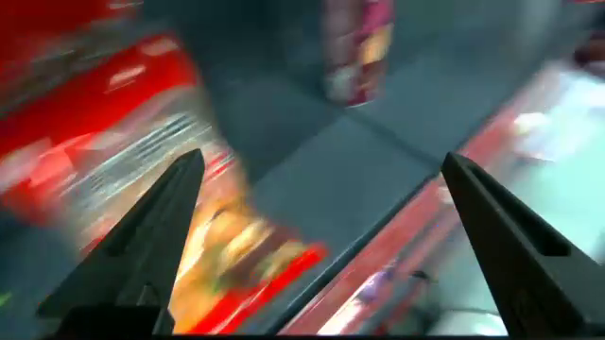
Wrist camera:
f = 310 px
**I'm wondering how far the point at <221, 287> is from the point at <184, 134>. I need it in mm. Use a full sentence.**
Measured point to point, the point at <184, 134> and the point at <221, 287> are 130 millimetres apart.

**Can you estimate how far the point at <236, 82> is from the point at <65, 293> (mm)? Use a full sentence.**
The distance from the point at <65, 293> to the point at <236, 82> is 420 millimetres.

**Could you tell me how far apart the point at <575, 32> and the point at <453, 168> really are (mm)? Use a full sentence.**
Measured point to point, the point at <575, 32> and the point at <453, 168> are 516 millimetres apart.

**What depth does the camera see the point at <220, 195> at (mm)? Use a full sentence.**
Looking through the camera, the point at <220, 195> is about 260 millimetres away.

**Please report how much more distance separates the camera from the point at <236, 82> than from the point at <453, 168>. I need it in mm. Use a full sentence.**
Compared with the point at <453, 168>, the point at <236, 82> is farther from the lens by 333 millimetres.

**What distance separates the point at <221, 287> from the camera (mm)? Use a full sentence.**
Relative to the camera, the point at <221, 287> sits at a depth of 254 millimetres.

